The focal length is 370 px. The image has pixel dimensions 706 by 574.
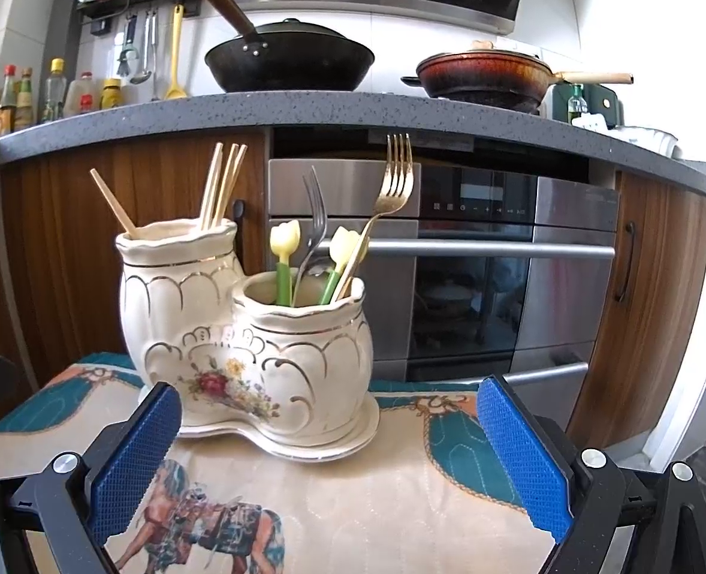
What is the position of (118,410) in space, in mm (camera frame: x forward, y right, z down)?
(254, -196, 106)

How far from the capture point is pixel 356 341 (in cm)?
21.4

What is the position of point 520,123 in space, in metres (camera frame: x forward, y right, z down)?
(0.436, 0.234, -0.222)

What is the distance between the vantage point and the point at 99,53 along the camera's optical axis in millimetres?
762

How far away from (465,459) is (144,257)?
24.6 centimetres

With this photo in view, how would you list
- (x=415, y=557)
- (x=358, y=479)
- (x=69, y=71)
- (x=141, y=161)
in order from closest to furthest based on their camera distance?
(x=415, y=557) < (x=358, y=479) < (x=141, y=161) < (x=69, y=71)

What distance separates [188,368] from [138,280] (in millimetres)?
62

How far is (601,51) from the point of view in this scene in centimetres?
85.0

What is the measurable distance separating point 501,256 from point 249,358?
38.4 centimetres

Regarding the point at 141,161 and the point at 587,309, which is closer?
the point at 141,161

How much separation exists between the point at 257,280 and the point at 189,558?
179 mm

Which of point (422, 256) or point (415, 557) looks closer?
point (415, 557)

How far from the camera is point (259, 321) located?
0.637ft

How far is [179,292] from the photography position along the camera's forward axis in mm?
196

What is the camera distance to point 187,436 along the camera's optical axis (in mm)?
221

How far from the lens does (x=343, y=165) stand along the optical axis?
17.86 inches

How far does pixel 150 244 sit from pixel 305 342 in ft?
0.34

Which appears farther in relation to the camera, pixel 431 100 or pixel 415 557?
pixel 431 100

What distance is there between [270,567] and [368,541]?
0.183 feet

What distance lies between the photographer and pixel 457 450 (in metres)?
0.24

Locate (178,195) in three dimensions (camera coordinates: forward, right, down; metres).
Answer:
(0.435, -0.228, -0.119)

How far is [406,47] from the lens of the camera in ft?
2.98

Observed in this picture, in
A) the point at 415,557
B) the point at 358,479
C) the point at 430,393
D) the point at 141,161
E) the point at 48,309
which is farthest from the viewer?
the point at 48,309
